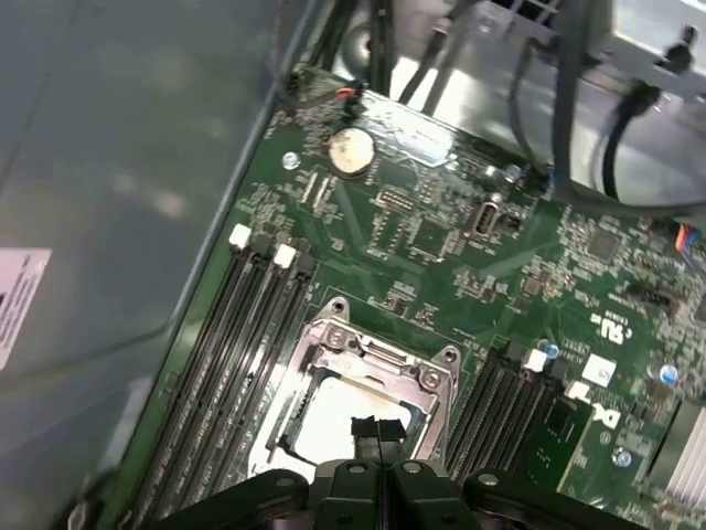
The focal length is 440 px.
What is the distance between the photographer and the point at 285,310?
19.9 centimetres

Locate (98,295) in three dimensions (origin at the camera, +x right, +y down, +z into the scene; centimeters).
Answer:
(-7.5, 0.7, 12.7)

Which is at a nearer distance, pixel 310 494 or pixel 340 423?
pixel 310 494

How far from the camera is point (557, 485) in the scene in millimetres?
169

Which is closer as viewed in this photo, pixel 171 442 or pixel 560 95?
pixel 560 95

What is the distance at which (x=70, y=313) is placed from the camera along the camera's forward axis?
11.6 cm

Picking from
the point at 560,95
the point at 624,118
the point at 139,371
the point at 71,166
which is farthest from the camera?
the point at 624,118

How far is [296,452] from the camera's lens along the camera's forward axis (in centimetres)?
19.5

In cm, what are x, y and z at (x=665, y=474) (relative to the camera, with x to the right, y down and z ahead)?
(14.1, 9.2, 19.5)

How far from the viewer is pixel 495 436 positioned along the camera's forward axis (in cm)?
19.9

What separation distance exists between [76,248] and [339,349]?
11.8 cm

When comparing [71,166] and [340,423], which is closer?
[71,166]

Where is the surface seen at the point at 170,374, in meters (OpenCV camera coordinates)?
(-0.084, 0.048, 0.201)

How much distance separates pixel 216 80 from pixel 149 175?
4.0 centimetres

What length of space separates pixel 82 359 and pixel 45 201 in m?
0.063

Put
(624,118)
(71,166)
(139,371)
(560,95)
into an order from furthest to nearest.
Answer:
(624,118), (139,371), (560,95), (71,166)

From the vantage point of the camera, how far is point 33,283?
3.84 inches

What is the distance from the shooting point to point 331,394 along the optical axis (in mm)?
194

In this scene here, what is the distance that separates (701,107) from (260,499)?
259mm

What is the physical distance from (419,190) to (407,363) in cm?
7.9

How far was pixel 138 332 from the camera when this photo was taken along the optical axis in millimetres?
166

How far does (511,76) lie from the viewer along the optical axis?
0.212 meters

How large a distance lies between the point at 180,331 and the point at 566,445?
0.566 ft
